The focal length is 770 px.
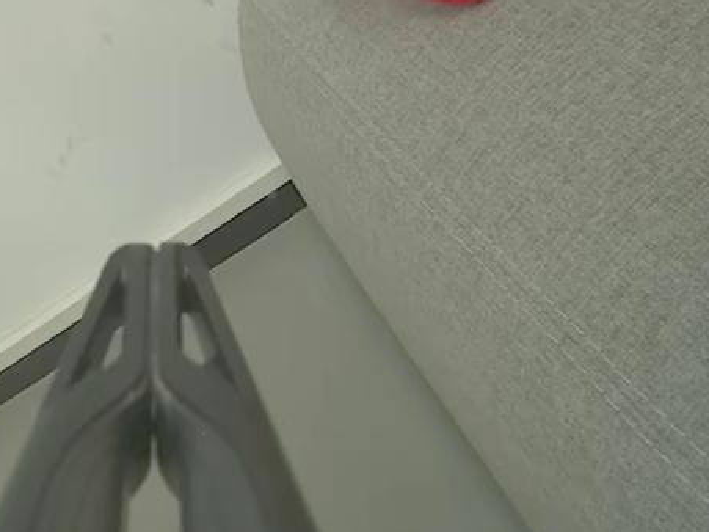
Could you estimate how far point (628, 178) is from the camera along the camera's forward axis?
0.811 ft

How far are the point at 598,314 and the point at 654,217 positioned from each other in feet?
0.103

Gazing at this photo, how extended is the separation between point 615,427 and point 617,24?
0.437 ft

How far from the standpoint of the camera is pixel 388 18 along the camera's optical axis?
0.350 m

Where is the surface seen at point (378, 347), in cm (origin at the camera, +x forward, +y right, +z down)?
(66.9, 1.9, 6.7)

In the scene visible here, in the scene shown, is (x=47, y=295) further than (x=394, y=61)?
Yes

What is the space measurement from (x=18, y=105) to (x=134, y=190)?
0.452 ft

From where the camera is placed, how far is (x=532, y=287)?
0.861ft

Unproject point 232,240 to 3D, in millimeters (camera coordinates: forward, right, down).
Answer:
(787, -124, -28)

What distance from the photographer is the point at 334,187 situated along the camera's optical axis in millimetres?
389

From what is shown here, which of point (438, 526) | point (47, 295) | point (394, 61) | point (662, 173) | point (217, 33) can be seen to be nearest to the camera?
point (662, 173)

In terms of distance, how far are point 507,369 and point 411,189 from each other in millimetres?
82

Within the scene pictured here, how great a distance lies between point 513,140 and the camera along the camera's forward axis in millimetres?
280

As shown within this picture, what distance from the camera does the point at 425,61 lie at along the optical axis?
1.059 feet

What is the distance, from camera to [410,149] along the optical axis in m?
0.317

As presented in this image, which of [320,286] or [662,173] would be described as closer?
[662,173]

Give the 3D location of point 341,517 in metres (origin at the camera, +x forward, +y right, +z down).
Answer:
(0.590, -0.010, 0.187)

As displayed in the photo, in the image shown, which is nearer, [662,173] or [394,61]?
[662,173]

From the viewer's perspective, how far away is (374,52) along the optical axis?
0.349 metres

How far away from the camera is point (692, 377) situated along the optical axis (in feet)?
0.716

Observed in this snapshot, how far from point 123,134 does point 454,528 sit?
0.426 m

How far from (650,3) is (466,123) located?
69 millimetres

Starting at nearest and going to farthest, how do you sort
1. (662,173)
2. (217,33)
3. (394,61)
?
(662,173)
(394,61)
(217,33)
